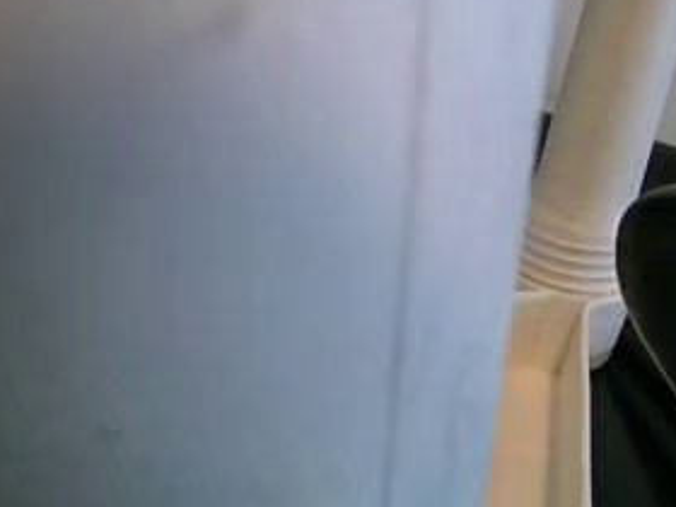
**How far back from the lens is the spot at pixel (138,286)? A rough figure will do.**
5 centimetres

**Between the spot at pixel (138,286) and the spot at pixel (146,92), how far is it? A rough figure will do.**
1 centimetre

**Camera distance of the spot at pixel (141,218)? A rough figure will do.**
5 centimetres

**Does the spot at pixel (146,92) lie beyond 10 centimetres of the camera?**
no

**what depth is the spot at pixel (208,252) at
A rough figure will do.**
5 centimetres

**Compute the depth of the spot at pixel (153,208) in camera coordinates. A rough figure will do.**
5 centimetres

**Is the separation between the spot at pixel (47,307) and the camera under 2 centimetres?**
no

